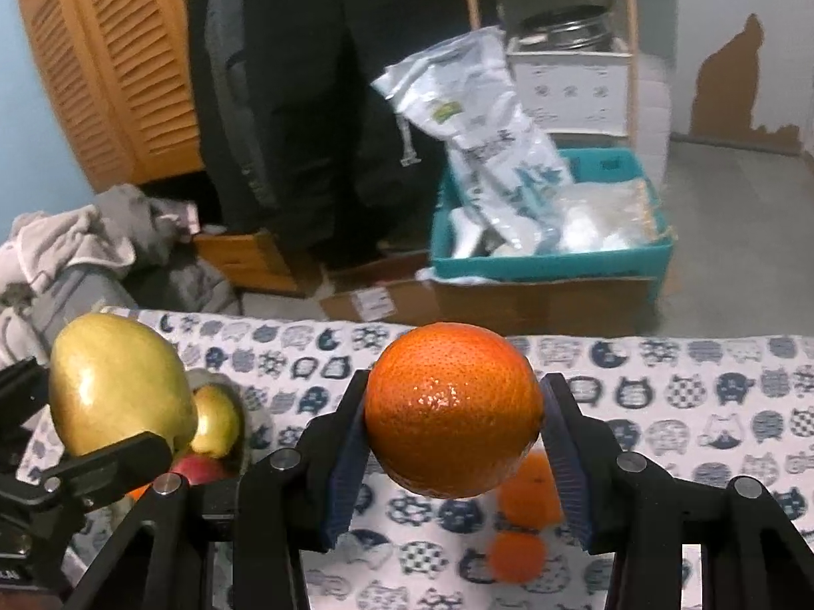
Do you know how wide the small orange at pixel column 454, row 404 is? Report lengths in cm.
4.5 cm
